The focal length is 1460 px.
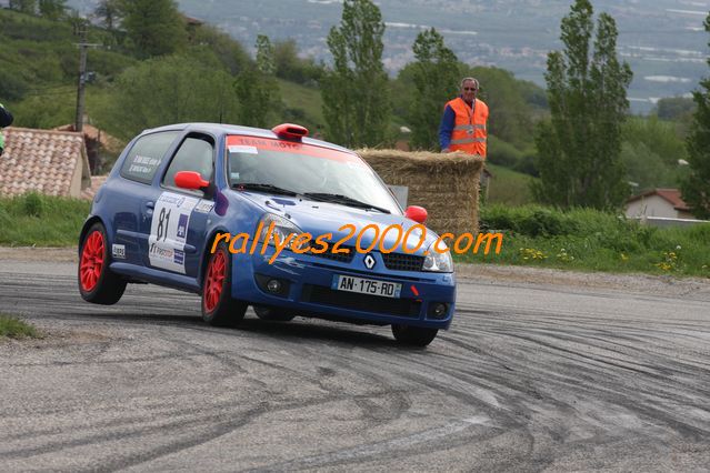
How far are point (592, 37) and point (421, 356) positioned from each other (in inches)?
2813

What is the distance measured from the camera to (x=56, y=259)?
19.2m

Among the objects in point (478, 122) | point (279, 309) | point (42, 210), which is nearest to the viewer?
point (279, 309)

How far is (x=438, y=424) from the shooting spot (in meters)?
7.12

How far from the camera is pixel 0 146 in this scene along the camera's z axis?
14227 millimetres

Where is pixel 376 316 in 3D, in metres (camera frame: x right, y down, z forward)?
(0.15, 0.57, 10.32)

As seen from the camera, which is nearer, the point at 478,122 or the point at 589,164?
the point at 478,122

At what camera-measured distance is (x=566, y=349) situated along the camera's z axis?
10812 millimetres

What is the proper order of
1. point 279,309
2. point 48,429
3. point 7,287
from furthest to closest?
1. point 7,287
2. point 279,309
3. point 48,429

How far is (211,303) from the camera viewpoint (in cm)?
1059

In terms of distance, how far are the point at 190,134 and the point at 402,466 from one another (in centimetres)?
639

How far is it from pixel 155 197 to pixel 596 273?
917 cm

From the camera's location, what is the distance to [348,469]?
19.7 ft

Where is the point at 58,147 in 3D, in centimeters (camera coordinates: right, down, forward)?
(-1311, -395, 6444)

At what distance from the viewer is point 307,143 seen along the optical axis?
11.9 meters

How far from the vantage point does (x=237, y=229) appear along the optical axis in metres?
10.4

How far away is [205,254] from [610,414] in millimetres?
3921

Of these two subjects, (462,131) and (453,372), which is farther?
(462,131)

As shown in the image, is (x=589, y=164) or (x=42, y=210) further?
(x=589, y=164)

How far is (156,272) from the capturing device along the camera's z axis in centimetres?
1156

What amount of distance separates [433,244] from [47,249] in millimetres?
11435

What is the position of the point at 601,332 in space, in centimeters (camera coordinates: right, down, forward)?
(206, 80, 1216)

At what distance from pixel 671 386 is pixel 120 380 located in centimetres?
351
